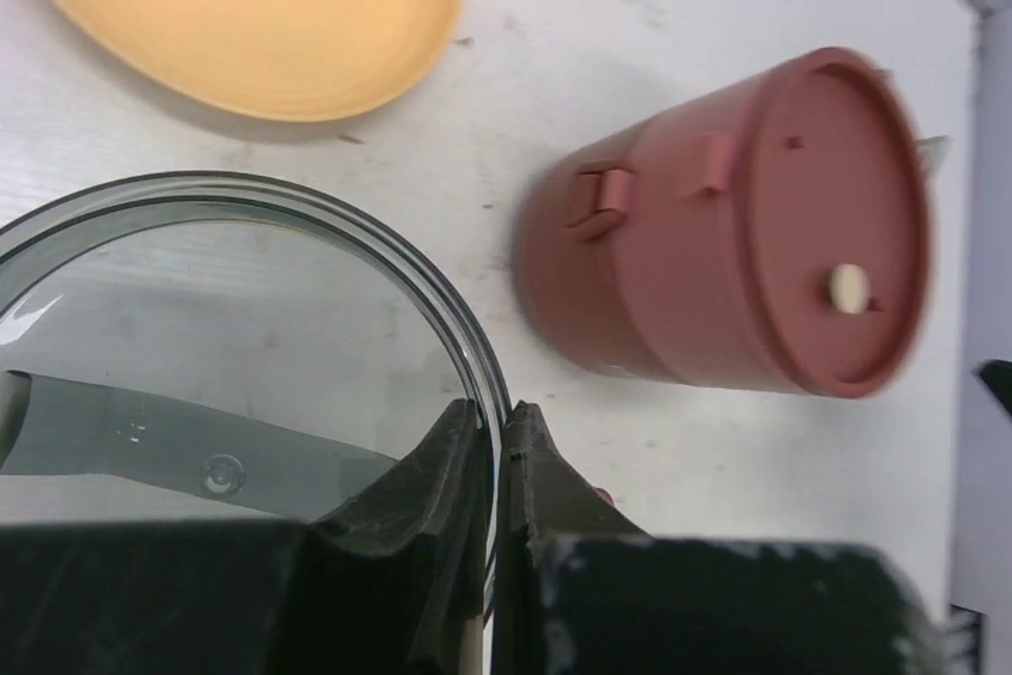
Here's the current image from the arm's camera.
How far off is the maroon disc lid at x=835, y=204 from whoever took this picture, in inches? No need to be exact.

10

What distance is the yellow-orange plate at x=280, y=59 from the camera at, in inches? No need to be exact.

11

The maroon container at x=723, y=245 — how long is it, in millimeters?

197

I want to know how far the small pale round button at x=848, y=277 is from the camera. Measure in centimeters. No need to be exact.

25

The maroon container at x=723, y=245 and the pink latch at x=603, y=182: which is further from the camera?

pink latch

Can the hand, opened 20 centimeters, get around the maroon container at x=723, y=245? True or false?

true

